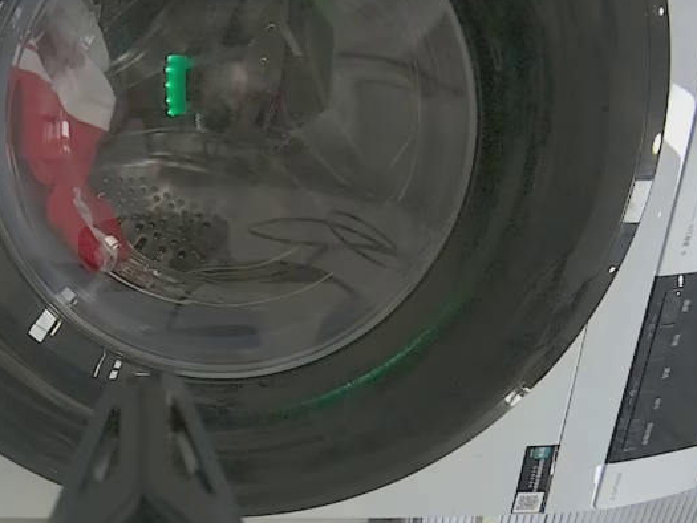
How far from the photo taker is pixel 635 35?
0.357m

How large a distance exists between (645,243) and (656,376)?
101 millimetres

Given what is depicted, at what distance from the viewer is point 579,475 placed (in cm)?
51.7

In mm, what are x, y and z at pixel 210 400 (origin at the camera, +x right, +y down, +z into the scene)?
(-88, 91, 415)

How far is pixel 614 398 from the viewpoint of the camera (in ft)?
1.611

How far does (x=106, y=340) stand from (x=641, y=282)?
33.4cm

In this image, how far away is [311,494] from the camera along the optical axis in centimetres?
42.8

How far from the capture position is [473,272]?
409mm

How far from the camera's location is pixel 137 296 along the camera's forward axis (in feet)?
1.469

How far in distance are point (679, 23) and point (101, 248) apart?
36.3 cm

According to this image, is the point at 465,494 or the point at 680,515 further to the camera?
the point at 680,515

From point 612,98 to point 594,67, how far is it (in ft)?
0.061

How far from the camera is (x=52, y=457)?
1.280 ft

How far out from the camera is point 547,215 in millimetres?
392

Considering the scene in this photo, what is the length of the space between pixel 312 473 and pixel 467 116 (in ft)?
0.774

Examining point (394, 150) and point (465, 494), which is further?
point (465, 494)

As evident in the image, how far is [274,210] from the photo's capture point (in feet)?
1.442

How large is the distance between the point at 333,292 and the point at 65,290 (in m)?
0.181

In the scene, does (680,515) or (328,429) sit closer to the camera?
(328,429)

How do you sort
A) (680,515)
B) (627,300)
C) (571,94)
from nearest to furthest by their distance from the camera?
1. (571,94)
2. (627,300)
3. (680,515)

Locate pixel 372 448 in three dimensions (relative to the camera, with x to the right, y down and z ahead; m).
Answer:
(0.014, 0.118, 0.425)

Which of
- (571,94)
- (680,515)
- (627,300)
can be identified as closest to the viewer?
(571,94)

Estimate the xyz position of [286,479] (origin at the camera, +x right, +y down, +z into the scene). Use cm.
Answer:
(-3.9, 14.2, 42.3)
